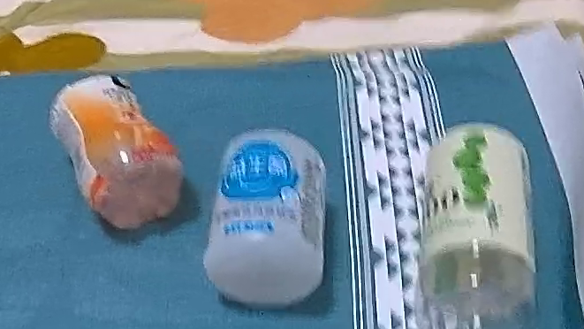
depth of the blue label at pixel (261, 171) - 33.4 cm
the blue label at pixel (261, 171) aperture needed - 3.6 cm
